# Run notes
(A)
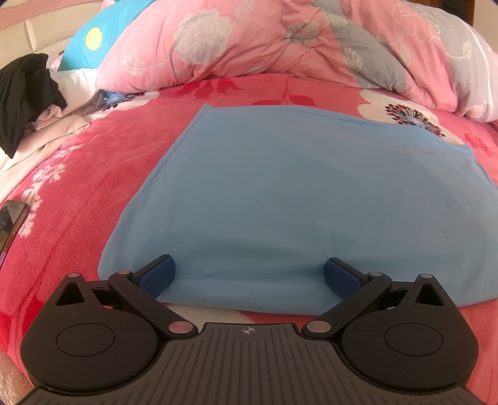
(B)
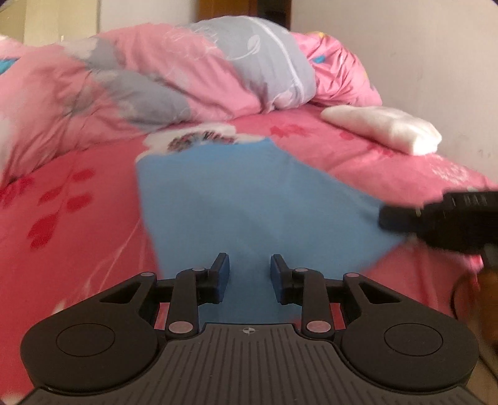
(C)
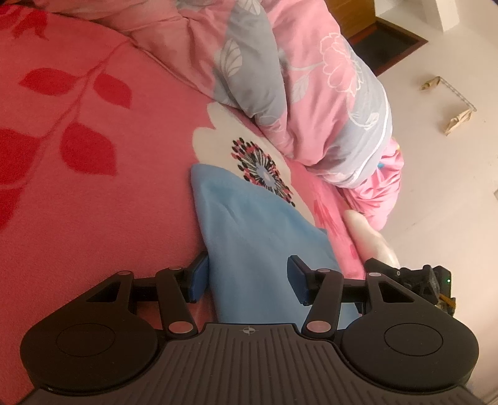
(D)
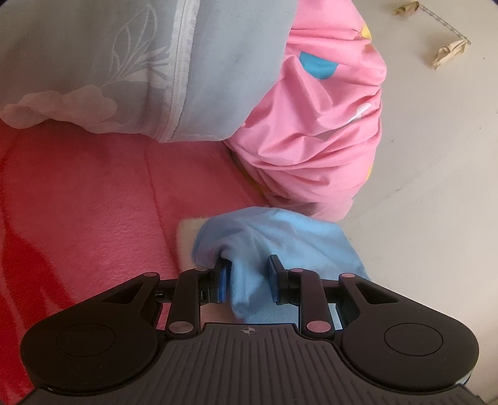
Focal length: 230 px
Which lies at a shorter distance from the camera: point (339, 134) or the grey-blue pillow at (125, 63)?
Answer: the grey-blue pillow at (125, 63)
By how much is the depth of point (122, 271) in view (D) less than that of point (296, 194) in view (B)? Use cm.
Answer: 10.5 cm
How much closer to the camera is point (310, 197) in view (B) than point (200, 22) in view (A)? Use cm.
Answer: 5.3 cm
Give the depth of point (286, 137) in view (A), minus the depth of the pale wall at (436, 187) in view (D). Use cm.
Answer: -47.9 cm
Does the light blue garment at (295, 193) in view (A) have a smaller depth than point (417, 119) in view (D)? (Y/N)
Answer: Y
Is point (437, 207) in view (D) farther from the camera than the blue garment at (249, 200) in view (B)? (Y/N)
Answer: Y
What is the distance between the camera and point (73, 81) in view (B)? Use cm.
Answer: 29.0 cm
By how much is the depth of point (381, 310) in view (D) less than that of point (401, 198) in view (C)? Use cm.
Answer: 117.8 cm
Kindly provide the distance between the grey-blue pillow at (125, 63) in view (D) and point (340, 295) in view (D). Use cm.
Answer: 15.6 cm
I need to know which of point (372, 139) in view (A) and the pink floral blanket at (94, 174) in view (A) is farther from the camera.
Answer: point (372, 139) in view (A)
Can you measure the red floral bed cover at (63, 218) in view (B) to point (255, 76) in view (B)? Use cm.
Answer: 45.5 cm
